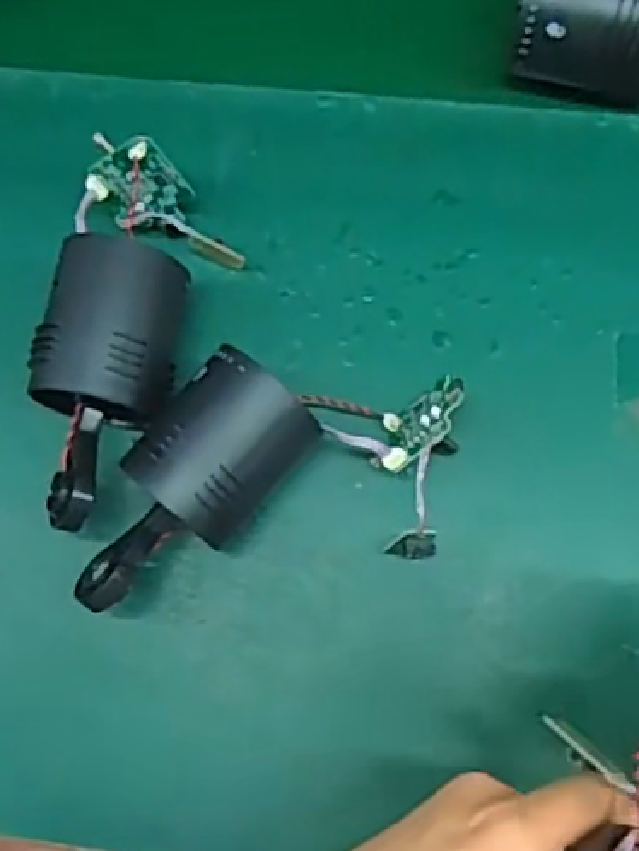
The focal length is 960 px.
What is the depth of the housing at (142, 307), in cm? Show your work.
Endpoints: (165, 152), (55, 527)
True span ≈ 16.4 cm
Span in the image = sqrt((165 - 55)^2 + (527 - 152)^2) = 391 px
Depth = focal length * true span / span in the image = 960 * 16.4 / 391 = 40.3 cm
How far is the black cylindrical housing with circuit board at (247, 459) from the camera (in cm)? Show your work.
Endpoints: (74, 595), (463, 383)
True span ≈ 18.0 cm
Span in the image = sqrt((463 - 74)^2 + (595 - 383)^2) = 443 px
Depth = focal length * true span / span in the image = 960 * 18.0 / 443 = 39.0 cm
